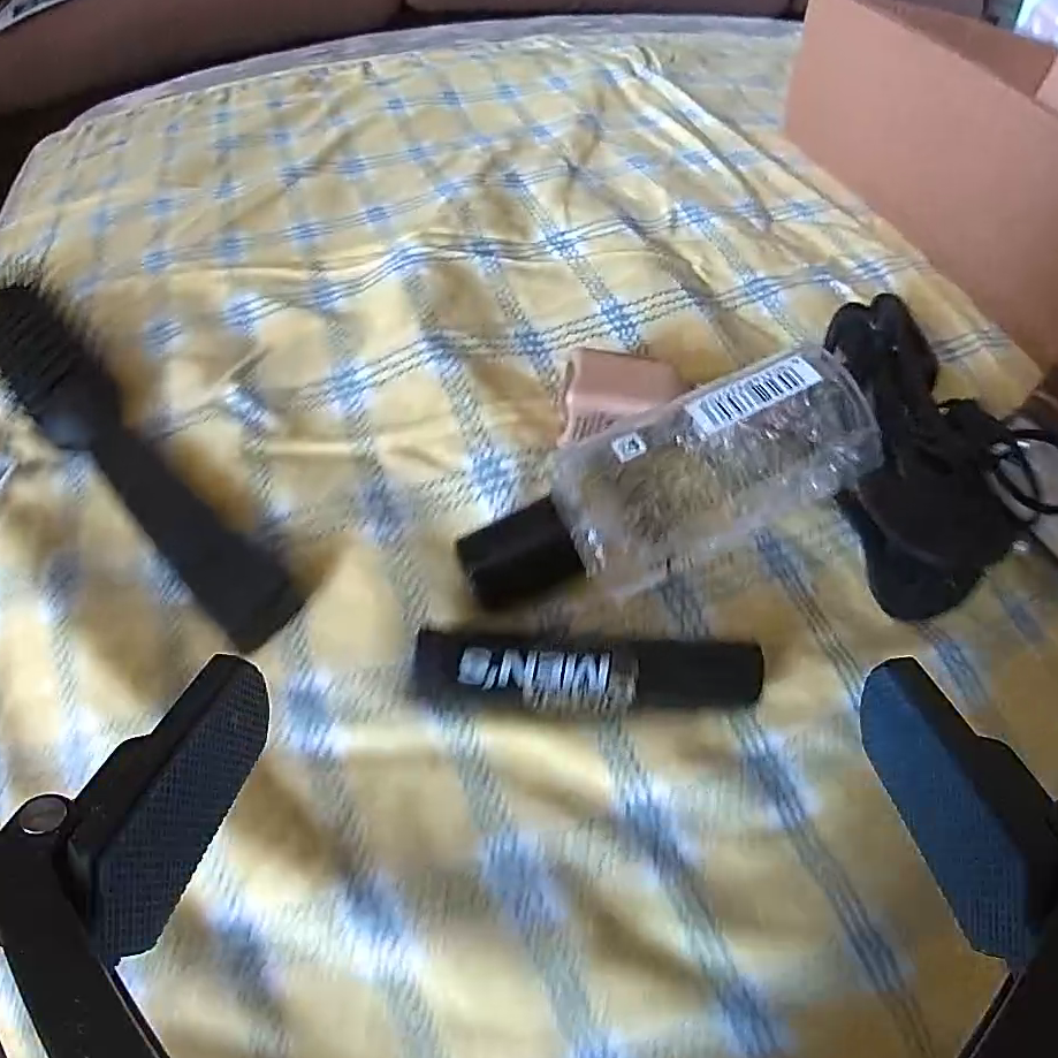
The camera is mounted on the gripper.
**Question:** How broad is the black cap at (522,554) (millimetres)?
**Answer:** About 24 millimetres.

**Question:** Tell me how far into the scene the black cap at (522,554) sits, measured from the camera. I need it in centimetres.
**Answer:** About 14.9 centimetres.

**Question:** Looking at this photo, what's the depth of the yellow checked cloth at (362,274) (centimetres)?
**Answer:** About 22.6 centimetres.

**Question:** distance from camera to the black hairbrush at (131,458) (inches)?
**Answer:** About 6.6 inches.

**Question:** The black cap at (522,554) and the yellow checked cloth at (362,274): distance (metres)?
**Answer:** About 0.127 metres.

